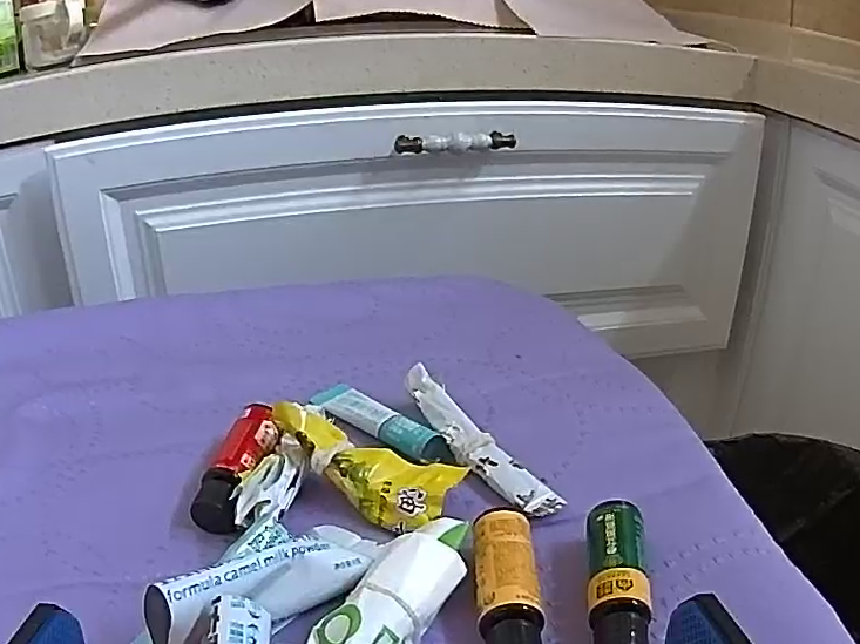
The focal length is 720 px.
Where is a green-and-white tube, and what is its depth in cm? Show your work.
Position in the image: (381, 622)
Endpoints: (355, 589), (418, 643)
Apparent size = sqrt((418 - 355)^2 + (643 - 589)^2) = 83 px
Real size ≈ 2.8 cm
Distance from the camera = focal length * real size / apparent size = 720 * 2.8 / 83 = 24.3 cm
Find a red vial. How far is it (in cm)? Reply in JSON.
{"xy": [235, 463], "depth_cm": 31.2}
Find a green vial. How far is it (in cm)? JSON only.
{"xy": [616, 575], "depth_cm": 24.5}
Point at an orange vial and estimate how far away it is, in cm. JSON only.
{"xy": [507, 581], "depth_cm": 24.6}
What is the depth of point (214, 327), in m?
0.47
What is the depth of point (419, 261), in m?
0.72
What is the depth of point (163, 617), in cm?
21.4
